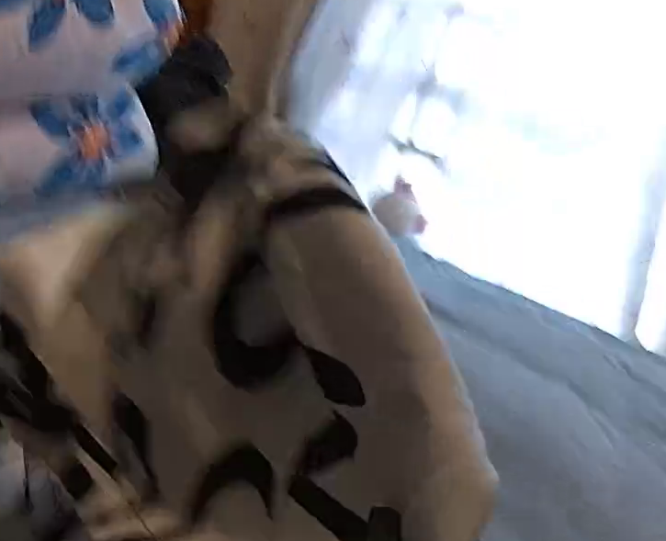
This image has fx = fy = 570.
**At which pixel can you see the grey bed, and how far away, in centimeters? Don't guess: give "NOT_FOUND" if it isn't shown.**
[650, 479], 49.9 centimeters

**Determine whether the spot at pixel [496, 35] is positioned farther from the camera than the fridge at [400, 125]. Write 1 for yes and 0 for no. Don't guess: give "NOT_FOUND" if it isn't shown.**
NOT_FOUND

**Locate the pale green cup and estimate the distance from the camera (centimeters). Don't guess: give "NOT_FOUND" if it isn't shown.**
NOT_FOUND

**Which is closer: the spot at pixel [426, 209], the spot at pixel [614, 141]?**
spot at pixel [614, 141]

